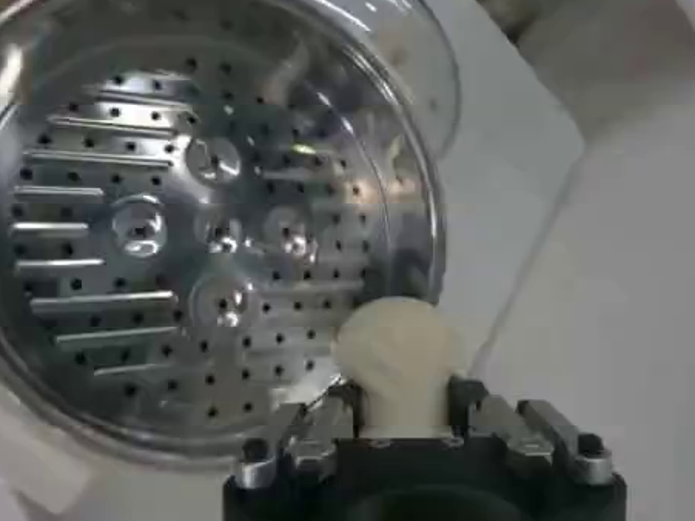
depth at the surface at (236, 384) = 358 mm
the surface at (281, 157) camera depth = 396 mm
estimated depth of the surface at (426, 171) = 372 mm
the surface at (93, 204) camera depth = 336 mm
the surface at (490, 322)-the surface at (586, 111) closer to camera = The surface at (490, 322)
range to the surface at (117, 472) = 445 mm
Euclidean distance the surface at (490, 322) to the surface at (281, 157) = 381 mm
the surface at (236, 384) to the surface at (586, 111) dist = 799 mm
